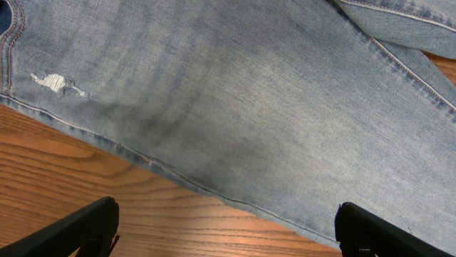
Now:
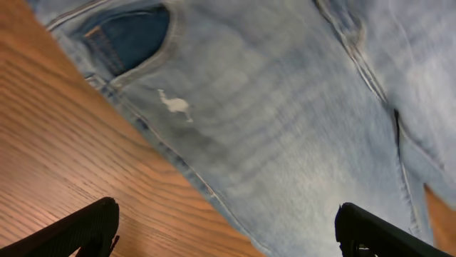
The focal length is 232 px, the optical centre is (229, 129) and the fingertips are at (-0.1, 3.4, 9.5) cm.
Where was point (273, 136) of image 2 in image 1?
[179, 74]
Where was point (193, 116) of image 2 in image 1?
[80, 87]
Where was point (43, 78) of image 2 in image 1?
out of view
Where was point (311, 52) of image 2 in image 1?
out of view
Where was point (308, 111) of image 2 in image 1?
[201, 30]
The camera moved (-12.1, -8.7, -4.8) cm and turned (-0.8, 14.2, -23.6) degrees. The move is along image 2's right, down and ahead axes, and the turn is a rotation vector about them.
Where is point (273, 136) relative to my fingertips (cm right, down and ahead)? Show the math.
Match in image 1: (179, 74)
Lens distortion: small
Corrected for the turn = (179, 74) rotated by (0.8, -14.2, 23.6) degrees = (146, 37)
Parallax in x = 146 - 273 = -127 px
Pixels from centre = 146 - 229 = -83 px
Depth = (focal length * move right - pixels from centre * move ahead) / parallax = (232 * (-12.1) - (-83) * (-4.8)) / (-127) = (-2807.2 - 398.4) / (-127) = -3205.6 / (-127) = 25.2 cm
Right of the camera = (x - centre x) * depth / focal length = (273 - 229) * 25.2 / 232 = 4.8 cm
Down from the camera = (y - centre y) * depth / focal length = (136 - 129) * 25.2 / 232 = 0.8 cm
Offset = (right, down, depth) - fingertips = (4.8, 0.8, 25.2) - (-0.1, 3.4, 9.5) = (4.9, -2.6, 15.7) cm
Between the fingers? no
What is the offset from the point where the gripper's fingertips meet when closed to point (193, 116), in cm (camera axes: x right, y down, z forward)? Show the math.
Match in image 1: (80, 87)
Lens distortion: small
Corrected for the turn = (80, 87) rotated by (0.8, -14.2, 23.6) degrees = (22, -7)
Parallax in x = 22 - 193 = -171 px
Pixels from centre = 22 - 229 = -207 px
Depth = (focal length * move right - pixels from centre * move ahead) / parallax = (232 * (-12.1) - (-207) * (-4.8)) / (-171) = (-2807.2 - 993.6) / (-171) = -3800.8 / (-171) = 22.2 cm
Right of the camera = (x - centre x) * depth / focal length = (193 - 229) * 22.2 / 232 = -3.4 cm
Down from the camera = (y - centre y) * depth / focal length = (116 - 129) * 22.2 / 232 = -1.2 cm
Offset = (right, down, depth) - fingertips = (-3.4, -1.2, 22.2) - (-0.1, 3.4, 9.5) = (-3.3, -4.6, 12.7) cm
Between the fingers? no
